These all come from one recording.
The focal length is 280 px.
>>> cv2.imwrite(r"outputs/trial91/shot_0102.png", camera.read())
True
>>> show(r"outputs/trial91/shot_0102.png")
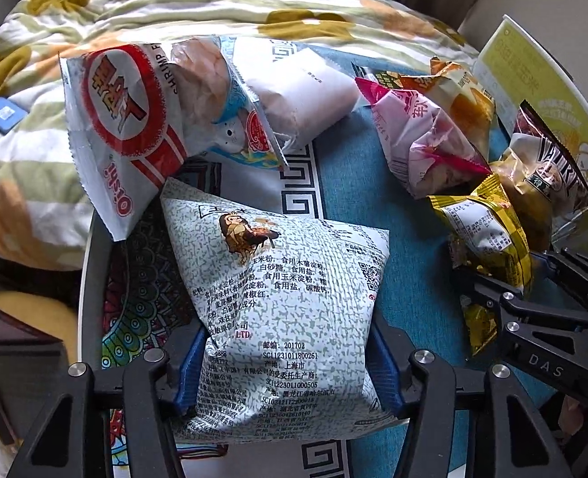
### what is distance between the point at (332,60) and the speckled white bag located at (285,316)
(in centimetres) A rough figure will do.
27 cm

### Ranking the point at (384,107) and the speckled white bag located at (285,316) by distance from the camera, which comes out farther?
the point at (384,107)

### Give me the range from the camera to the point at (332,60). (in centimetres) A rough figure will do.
25 cm

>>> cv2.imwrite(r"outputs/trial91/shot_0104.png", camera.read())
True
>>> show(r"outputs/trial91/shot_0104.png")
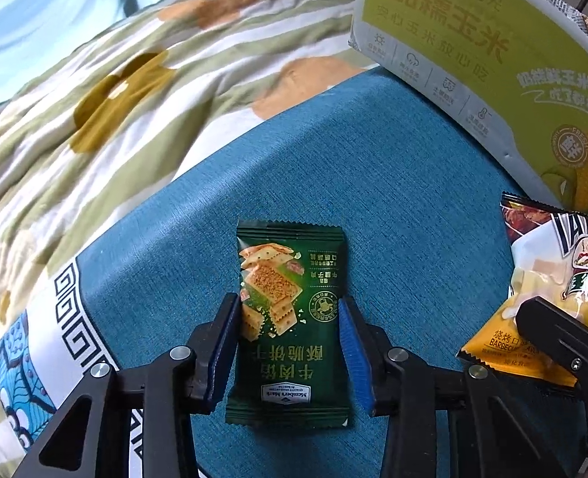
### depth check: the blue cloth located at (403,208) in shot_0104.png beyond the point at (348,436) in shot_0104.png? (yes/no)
yes

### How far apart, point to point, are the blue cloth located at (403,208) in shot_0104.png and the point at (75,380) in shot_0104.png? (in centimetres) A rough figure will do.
22 cm

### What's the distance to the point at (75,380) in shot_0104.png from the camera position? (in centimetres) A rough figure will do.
10 cm

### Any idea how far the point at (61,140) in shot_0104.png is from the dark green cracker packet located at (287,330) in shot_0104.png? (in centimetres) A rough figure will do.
62 cm

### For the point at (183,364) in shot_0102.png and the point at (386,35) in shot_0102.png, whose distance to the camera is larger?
the point at (386,35) in shot_0102.png

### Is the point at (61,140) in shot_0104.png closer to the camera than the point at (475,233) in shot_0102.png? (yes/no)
no

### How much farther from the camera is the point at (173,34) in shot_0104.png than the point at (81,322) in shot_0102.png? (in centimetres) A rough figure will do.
41 cm

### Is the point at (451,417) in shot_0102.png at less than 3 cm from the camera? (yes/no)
no

